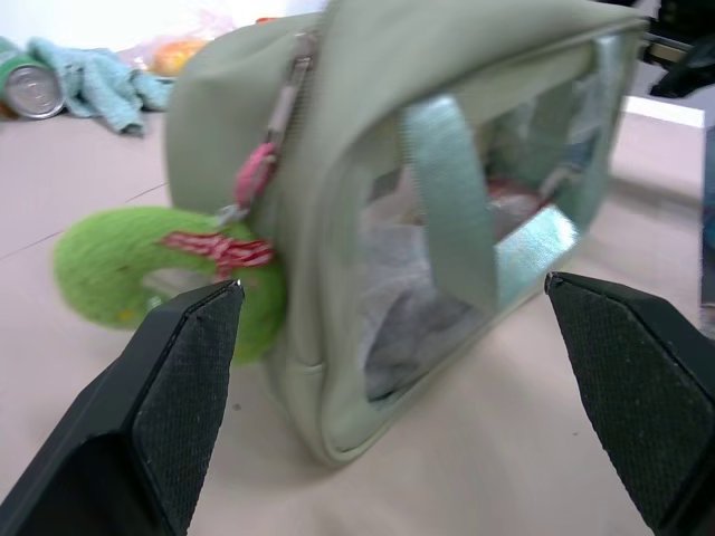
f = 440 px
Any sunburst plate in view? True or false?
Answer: False.
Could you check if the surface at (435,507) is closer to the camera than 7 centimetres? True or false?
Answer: False.
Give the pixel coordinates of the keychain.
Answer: (124,268)
